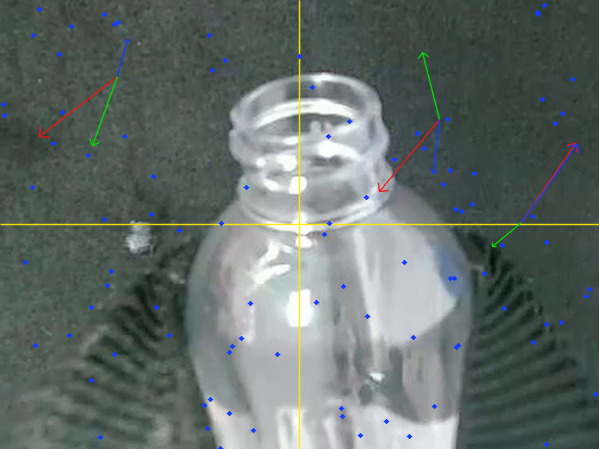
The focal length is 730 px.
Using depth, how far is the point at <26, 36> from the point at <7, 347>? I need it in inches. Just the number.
3.5
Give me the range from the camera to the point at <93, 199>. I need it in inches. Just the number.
8.5
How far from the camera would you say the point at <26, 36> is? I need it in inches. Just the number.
8.0
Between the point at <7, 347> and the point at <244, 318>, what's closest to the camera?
point at <244, 318>
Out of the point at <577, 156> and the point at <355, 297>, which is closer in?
point at <355, 297>
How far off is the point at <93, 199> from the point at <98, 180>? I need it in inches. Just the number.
0.2
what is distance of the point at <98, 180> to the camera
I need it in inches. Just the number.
8.4
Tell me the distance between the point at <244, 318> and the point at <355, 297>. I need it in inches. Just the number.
0.7
